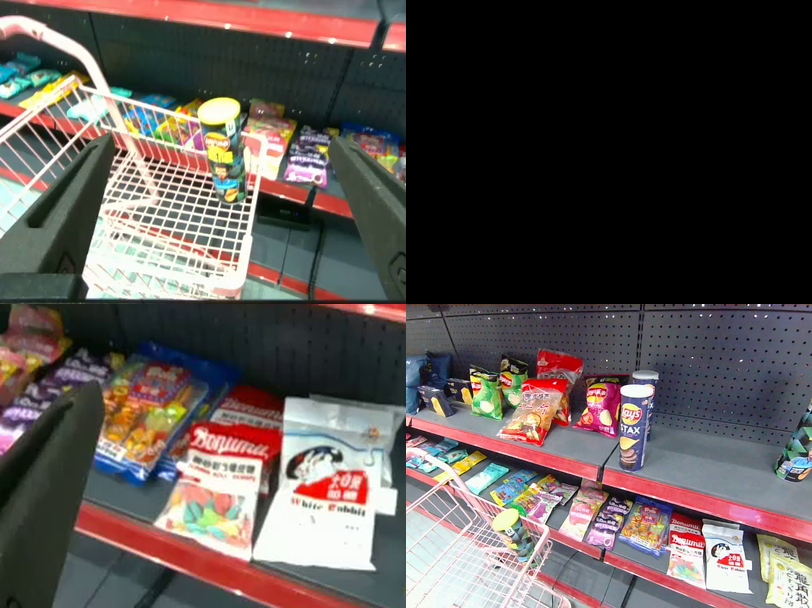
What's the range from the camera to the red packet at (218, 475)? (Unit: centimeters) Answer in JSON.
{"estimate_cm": 66.6}
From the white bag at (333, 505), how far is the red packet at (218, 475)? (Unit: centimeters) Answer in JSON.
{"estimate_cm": 14.8}
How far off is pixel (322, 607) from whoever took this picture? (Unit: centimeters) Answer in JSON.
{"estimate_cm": 59.1}
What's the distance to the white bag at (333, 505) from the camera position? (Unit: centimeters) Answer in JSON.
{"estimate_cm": 61.6}
